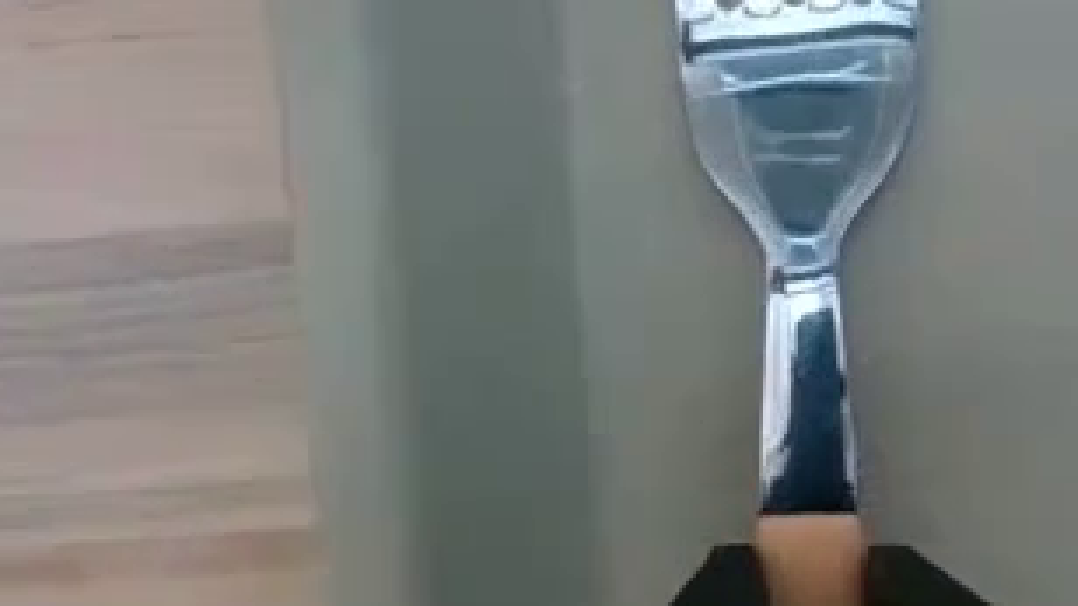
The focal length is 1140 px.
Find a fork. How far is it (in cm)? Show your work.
Position in the image: (796, 64)
Endpoints: (694, 140), (907, 132)
Apparent size = √((907 - 694)² + (140 - 132)²) = 213 px
True size ≈ 2.0 cm
Distance = focal length × true size / apparent size = 1140 × 2.0 / 213 = 10.7 cm
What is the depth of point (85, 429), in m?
0.12
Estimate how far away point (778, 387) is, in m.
0.11
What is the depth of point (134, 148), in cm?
11.8
